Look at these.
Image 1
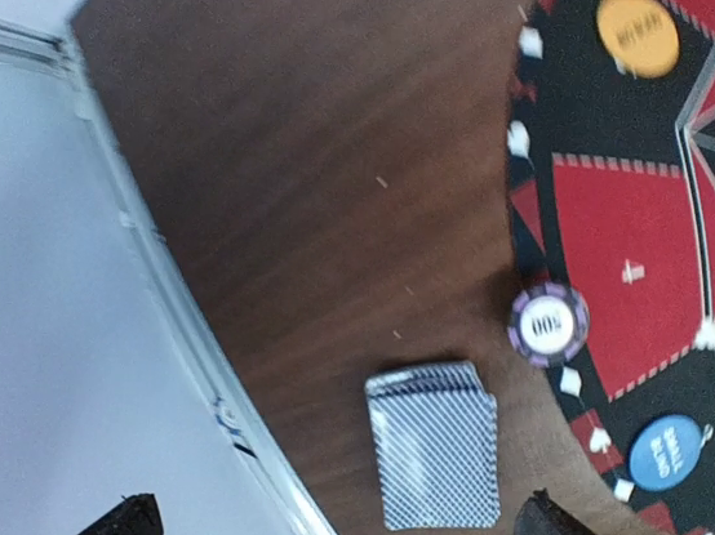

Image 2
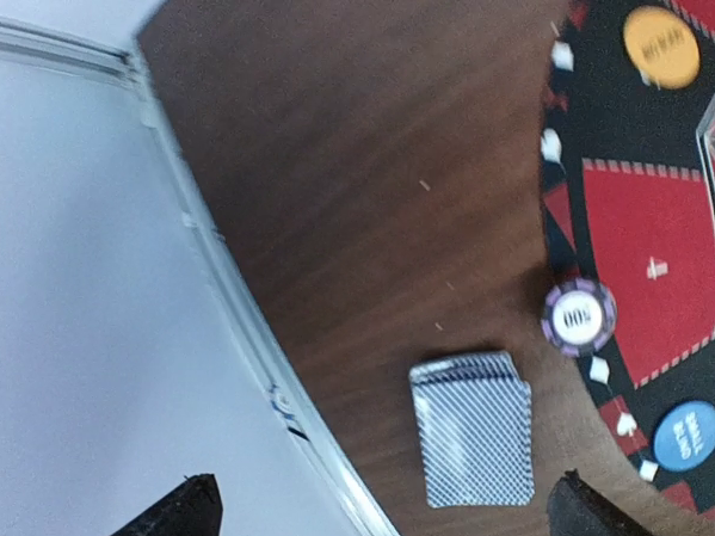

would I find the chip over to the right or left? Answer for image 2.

right

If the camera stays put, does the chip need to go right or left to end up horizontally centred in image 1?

left

